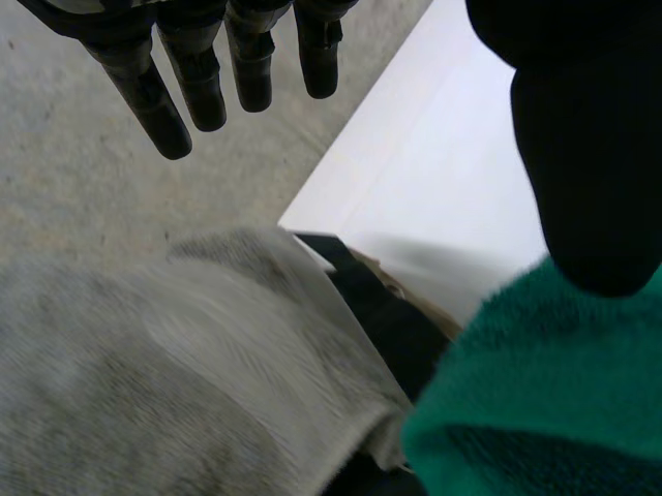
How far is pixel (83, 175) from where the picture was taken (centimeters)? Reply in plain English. Seen from the camera, pixel (83, 175) lies at a depth of 43.3 centimetres.
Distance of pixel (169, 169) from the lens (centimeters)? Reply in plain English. The z-distance from the camera to pixel (169, 169) is 46.9 centimetres.
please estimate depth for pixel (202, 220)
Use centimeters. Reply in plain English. Pixel (202, 220) lies at roughly 49.3 centimetres from the camera.
